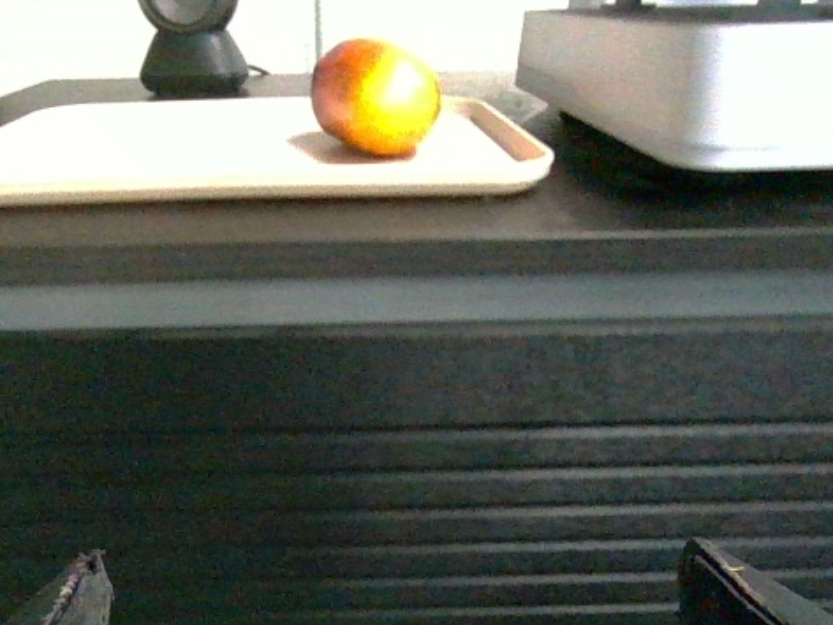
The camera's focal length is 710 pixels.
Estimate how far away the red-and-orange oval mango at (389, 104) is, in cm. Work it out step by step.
True size ≈ 7.4 cm
Opposite edges: (317, 62), (431, 130)
Size in the image = √((431 − 317)² + (130 − 62)²) = 133 px
Depth = focal length × true size ÷ size in the image = 710 × 7.4 ÷ 133 = 39.5 cm
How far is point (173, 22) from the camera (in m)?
0.643
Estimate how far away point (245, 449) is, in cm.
31.3
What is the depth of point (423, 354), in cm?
29.3
